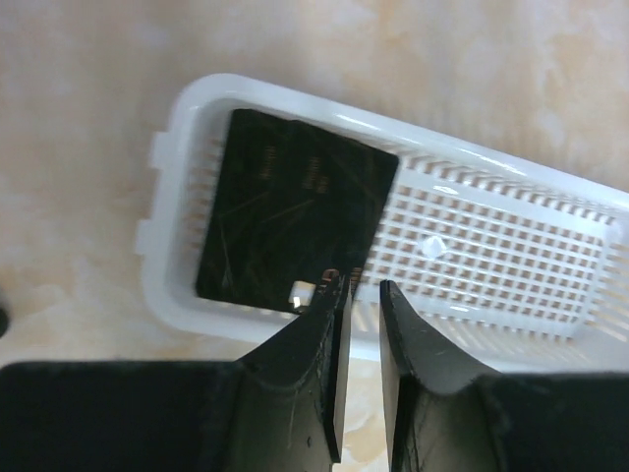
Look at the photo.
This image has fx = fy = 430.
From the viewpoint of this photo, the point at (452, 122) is 0.22 m away.
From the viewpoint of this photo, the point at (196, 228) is 0.19 m away.
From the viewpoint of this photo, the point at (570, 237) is 0.24 m away.
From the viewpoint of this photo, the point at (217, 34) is 0.20 m away.
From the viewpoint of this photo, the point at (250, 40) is 0.20 m away.
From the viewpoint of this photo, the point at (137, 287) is 0.22 m away.
